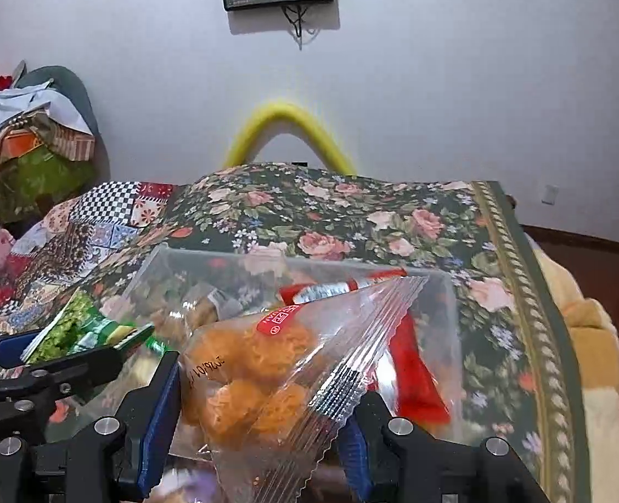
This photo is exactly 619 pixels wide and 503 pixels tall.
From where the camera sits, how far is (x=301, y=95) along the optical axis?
1248mm

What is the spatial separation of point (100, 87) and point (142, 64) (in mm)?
262

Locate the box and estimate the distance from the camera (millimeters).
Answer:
(446, 311), 223 millimeters

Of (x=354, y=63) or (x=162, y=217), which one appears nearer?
(x=162, y=217)

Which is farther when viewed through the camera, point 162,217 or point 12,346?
point 162,217

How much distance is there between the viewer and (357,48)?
1.11 metres

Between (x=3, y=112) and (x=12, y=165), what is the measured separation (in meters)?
0.29

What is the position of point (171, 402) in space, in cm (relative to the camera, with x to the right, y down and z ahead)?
(-3.9, 4.4, 8.6)

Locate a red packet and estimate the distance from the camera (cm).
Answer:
(411, 372), 17.2 cm

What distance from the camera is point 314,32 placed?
108.6 centimetres

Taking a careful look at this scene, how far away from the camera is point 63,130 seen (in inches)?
43.88

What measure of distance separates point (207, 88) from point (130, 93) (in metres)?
0.38

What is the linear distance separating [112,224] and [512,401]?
0.92 meters

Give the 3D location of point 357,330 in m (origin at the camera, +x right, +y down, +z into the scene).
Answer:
(0.014, 0.023, 0.096)

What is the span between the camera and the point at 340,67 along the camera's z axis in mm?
1164

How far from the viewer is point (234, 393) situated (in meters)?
0.09

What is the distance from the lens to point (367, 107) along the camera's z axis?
4.093ft

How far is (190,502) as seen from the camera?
159 millimetres

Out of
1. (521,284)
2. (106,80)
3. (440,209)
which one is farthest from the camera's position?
(106,80)
